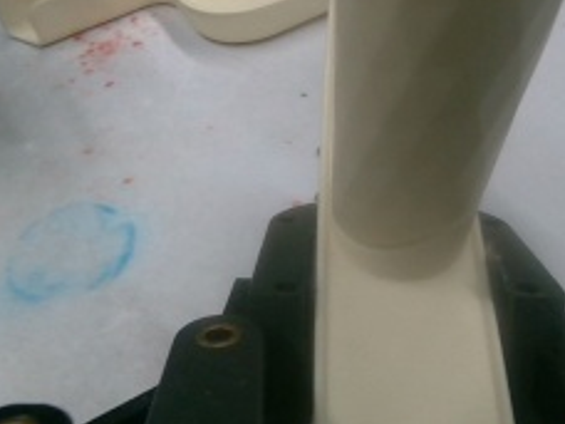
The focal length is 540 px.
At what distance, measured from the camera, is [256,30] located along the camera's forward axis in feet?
0.882

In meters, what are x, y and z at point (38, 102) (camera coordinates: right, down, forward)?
(-0.115, -0.052, 0.273)

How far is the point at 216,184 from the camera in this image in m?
0.219

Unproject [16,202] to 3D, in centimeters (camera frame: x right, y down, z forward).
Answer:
(-10.8, -0.4, 23.2)

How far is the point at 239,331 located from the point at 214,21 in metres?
0.223

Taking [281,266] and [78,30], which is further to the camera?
[78,30]

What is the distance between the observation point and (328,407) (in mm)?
73

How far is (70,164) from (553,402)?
0.716ft

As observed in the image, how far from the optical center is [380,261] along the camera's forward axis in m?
0.090

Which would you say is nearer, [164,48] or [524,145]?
[524,145]

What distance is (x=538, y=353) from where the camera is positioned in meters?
0.075

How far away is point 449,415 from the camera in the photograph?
0.229ft

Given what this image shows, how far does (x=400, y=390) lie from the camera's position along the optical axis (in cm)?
7.3

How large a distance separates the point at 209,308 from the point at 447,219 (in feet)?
0.374

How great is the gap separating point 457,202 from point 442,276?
0.041 feet

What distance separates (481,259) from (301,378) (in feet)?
0.120

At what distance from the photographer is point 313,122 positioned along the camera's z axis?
23.3cm

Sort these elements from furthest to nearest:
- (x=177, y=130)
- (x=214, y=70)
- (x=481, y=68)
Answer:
(x=214, y=70) > (x=177, y=130) > (x=481, y=68)

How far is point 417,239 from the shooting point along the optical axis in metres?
0.090

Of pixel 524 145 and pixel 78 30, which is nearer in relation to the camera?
pixel 524 145

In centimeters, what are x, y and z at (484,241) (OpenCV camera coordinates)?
(3.5, 0.5, 9.1)

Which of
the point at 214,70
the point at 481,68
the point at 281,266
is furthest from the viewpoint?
the point at 214,70
